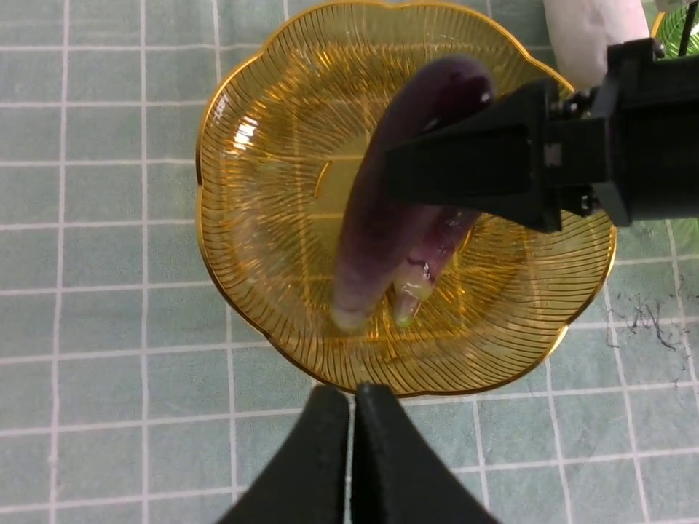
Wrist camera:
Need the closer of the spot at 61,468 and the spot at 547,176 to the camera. the spot at 547,176
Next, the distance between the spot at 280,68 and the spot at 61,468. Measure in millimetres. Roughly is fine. 262 mm
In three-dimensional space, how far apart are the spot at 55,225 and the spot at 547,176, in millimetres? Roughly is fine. 291 mm
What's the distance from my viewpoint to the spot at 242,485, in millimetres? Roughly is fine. 362 mm
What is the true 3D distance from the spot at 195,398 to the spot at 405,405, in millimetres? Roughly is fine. 121 mm
